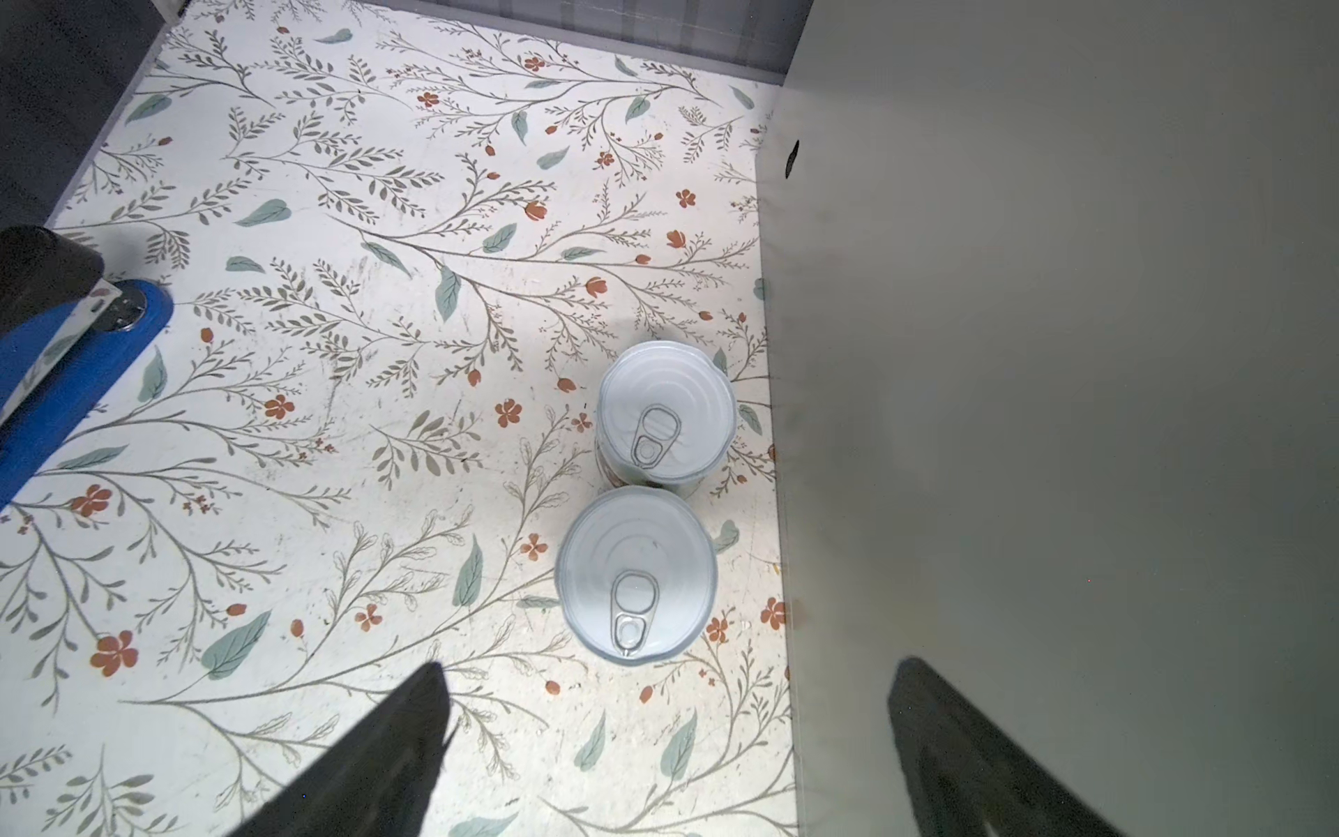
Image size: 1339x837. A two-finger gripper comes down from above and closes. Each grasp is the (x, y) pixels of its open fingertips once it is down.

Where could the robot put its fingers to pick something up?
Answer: [[568, 473], [724, 513]]

